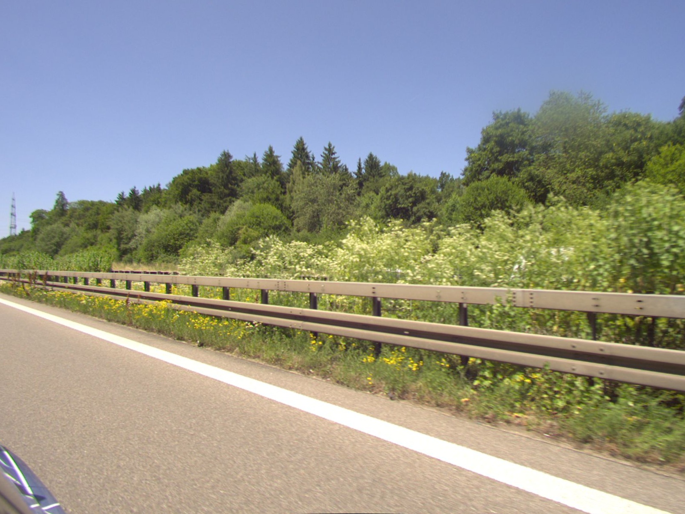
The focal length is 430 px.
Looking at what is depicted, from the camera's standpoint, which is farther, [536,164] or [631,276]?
[536,164]

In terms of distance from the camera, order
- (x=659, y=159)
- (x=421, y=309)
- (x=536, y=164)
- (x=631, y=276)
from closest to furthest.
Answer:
(x=631, y=276) → (x=421, y=309) → (x=659, y=159) → (x=536, y=164)

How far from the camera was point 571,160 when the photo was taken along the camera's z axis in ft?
121

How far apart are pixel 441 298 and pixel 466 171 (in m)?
44.4

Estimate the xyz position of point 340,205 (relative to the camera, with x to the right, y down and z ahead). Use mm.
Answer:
(-212, -7282, 61951)

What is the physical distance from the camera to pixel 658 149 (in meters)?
33.0

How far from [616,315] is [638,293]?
34cm

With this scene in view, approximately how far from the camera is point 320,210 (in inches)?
2517

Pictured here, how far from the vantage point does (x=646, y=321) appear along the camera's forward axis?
371cm

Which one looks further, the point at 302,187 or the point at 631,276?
the point at 302,187

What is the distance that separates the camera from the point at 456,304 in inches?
212

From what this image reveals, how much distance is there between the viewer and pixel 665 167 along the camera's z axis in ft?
92.5

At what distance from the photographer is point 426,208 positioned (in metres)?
52.1

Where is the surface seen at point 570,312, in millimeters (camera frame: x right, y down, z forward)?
(2410, 562, 4430)

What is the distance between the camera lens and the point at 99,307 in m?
11.7

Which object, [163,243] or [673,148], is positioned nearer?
[673,148]

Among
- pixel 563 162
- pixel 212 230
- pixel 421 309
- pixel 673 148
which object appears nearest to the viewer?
pixel 421 309

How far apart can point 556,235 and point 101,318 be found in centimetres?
1093

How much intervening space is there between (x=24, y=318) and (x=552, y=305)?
1342 cm

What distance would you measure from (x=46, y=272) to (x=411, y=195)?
40.3 meters

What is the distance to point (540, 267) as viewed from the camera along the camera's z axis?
15.8ft

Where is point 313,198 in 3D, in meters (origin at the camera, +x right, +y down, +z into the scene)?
(-4.18, -8.12, 61.72)

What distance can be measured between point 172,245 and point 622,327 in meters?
82.1
